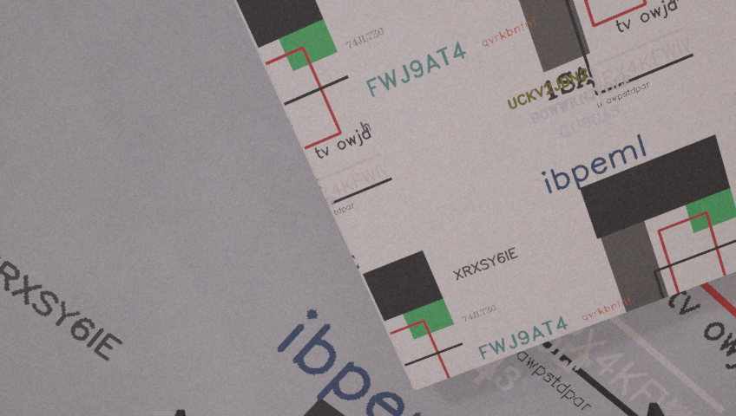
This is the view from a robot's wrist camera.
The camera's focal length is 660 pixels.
distance the book at (x=512, y=158) and the spot at (x=458, y=318)
1. 6.6 centimetres
2. 10.3 centimetres
3. 4.2 centimetres
Answer: 1
distance the spot at (x=201, y=177) and the spot at (x=424, y=174)
1. 5.2 centimetres
2. 9.5 centimetres
Answer: 2
distance the spot at (x=163, y=6) and the spot at (x=683, y=9)
1. 11.0 centimetres
2. 18.8 centimetres
3. 6.4 centimetres
4. 32.2 centimetres
Answer: 2
distance the spot at (x=101, y=37) and the spot at (x=178, y=4)
1. 3.3 centimetres
2. 6.1 centimetres
3. 11.1 centimetres
Answer: 1
What's the range from the camera to the book at (x=512, y=158)?
1. 34.9 centimetres
2. 23.8 centimetres
Answer: 2
Looking at this photo, what's the depth of the spot at (x=178, y=4)?
1. 25.3 centimetres
2. 52.2 centimetres
Answer: 1
distance camera the spot at (x=424, y=174)
1. 50.1 centimetres
2. 24.0 centimetres
Answer: 2
